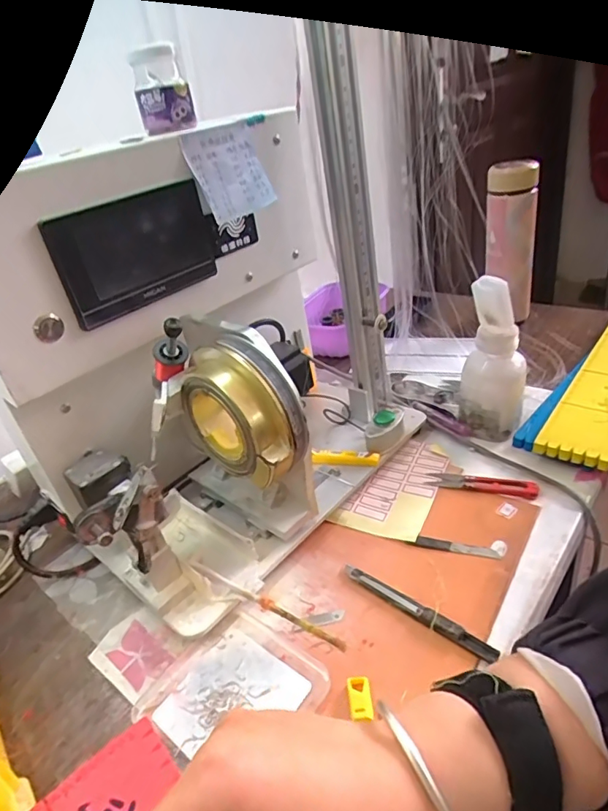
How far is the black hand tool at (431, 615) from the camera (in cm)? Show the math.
Edges: (345, 568), (497, 658)
Physical size across the line of sight ~ 13.7 cm
Apparent size = sqrt((497 - 345)**2 + (658 - 568)**2) = 177 px
Focal length ~ 510 px
Depth = focal length * physical size / apparent size = 510 * 13.7 / 177 = 39.5 cm
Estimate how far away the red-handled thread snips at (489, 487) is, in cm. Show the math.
Edges: (426, 476), (539, 491)
Physical size across the line of sight ~ 11.2 cm
Apparent size = sqrt((539 - 426)**2 + (491 - 476)**2) = 114 px
Depth = focal length * physical size / apparent size = 510 * 11.2 / 114 = 50.1 cm
